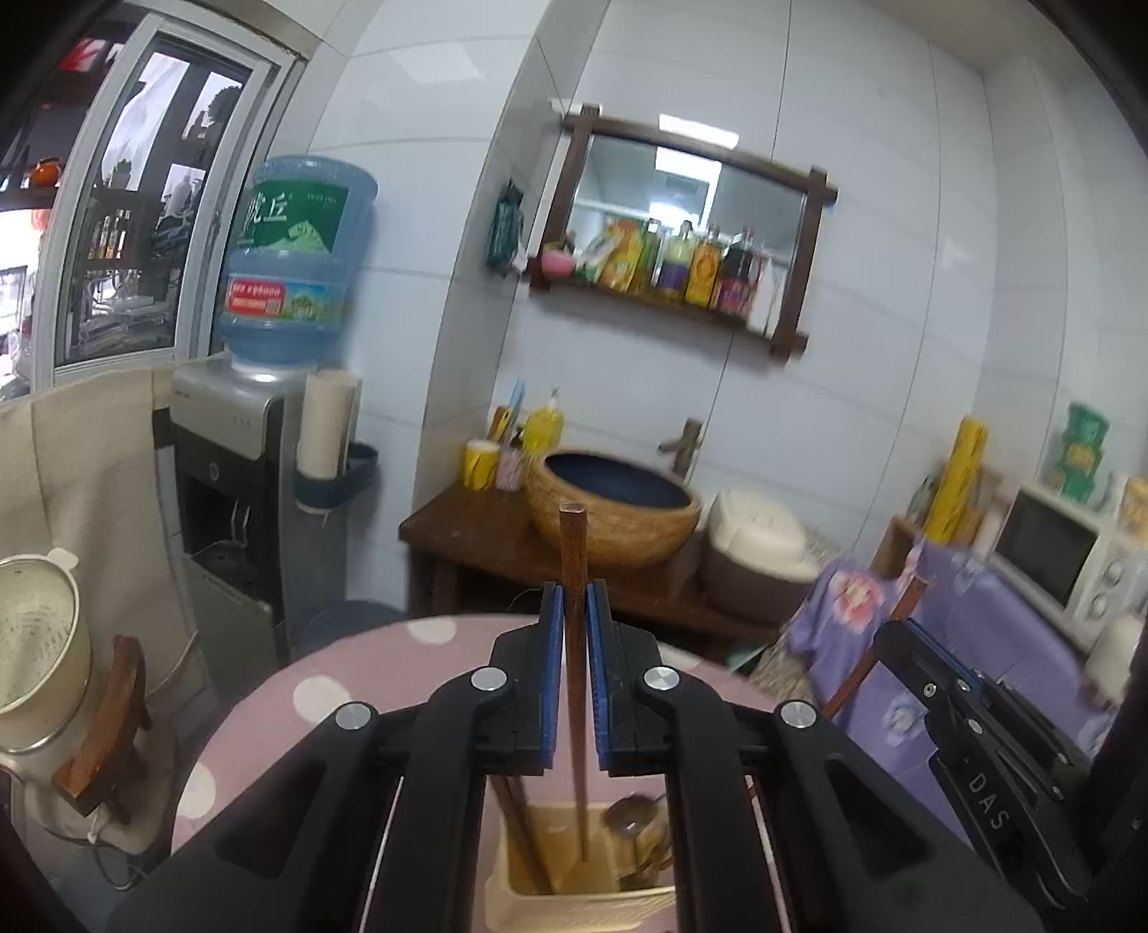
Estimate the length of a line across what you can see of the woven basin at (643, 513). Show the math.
Physical size ~ 34.3 cm
Edge pixels: (526, 489), (690, 534)
Size in pixels = sqrt((690 - 526)**2 + (534 - 489)**2) = 170 px
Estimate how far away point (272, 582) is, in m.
0.675
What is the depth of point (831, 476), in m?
1.127
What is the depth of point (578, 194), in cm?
101.8
